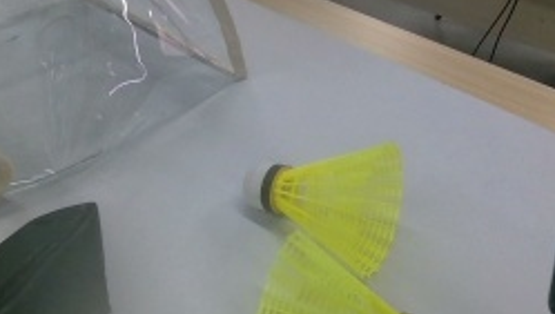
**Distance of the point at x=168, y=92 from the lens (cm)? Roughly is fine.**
34cm

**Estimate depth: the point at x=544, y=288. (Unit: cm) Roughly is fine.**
24cm

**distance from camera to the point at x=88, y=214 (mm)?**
83mm

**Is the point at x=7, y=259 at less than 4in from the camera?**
Yes

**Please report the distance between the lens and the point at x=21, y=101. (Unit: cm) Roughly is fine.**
33cm

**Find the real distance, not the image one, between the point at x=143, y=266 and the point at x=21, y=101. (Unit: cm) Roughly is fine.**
17cm

